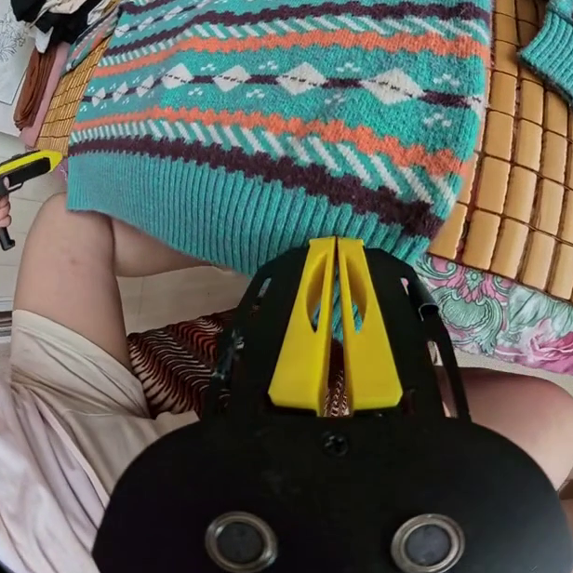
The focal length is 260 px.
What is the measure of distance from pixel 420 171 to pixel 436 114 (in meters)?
0.04

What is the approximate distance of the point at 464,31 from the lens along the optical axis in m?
0.10

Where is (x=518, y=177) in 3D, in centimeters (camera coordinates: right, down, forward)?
(16.6, -7.3, 12.7)

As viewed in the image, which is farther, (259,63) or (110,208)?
(110,208)

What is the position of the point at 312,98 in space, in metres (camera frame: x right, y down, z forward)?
(0.015, -0.143, 0.166)

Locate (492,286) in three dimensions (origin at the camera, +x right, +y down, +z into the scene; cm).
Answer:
(14.5, 0.6, 14.9)

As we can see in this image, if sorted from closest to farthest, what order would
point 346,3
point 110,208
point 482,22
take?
point 482,22 → point 346,3 → point 110,208

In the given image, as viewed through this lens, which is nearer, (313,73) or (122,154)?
(313,73)

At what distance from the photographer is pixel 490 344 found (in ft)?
0.55

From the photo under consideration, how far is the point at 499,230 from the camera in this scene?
14.0cm

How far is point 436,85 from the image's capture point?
0.12 m

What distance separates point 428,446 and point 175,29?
0.45 metres

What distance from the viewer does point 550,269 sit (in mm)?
126

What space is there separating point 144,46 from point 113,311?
1.282ft

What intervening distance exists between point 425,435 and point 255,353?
0.05 metres

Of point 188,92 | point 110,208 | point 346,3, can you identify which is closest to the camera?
point 346,3

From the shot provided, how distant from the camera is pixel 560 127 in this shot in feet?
0.33

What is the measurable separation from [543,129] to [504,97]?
43 millimetres

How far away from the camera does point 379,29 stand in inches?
5.28

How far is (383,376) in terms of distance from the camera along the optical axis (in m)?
0.06

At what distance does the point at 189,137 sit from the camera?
0.21 m

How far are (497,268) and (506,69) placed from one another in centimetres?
17.2
